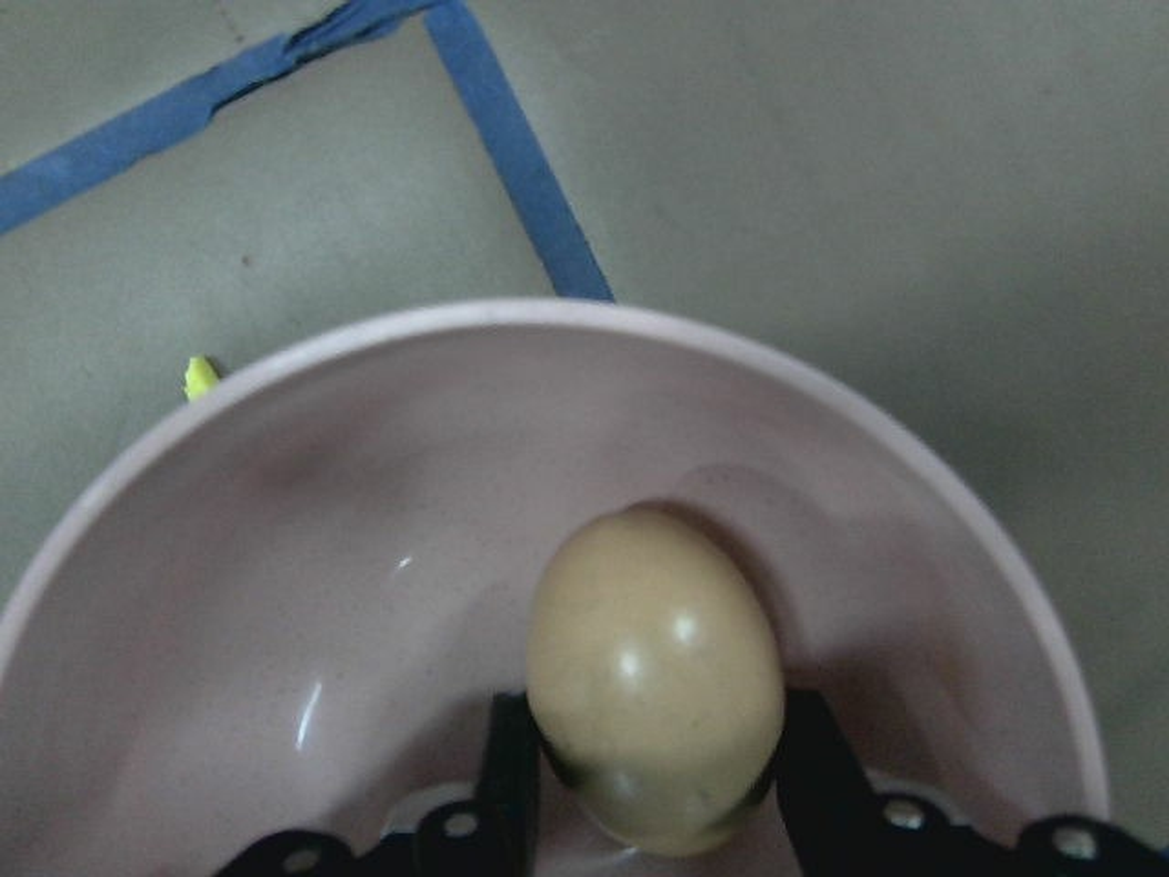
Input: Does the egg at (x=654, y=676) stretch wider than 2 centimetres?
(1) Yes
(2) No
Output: 1
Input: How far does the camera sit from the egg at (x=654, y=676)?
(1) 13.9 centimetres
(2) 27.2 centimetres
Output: 1
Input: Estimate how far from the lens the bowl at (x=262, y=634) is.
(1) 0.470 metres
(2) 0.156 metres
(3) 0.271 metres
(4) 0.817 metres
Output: 2
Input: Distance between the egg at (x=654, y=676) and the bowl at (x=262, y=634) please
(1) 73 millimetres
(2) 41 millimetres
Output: 1
